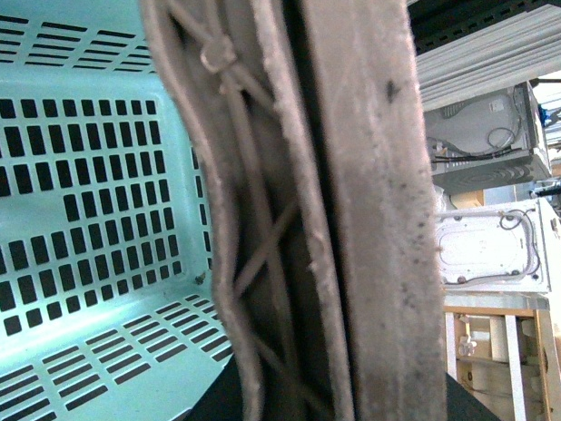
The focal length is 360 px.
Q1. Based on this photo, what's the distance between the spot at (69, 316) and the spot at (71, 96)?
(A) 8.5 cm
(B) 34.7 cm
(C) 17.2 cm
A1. C

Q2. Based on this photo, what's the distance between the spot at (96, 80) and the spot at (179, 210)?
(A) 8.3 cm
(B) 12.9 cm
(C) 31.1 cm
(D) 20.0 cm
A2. B

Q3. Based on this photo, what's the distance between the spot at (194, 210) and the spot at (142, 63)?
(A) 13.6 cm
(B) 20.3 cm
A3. A

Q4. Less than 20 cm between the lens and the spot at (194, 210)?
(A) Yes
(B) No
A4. B

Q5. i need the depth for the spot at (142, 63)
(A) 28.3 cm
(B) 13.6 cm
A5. A

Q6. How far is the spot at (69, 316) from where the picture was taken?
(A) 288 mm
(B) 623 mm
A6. A

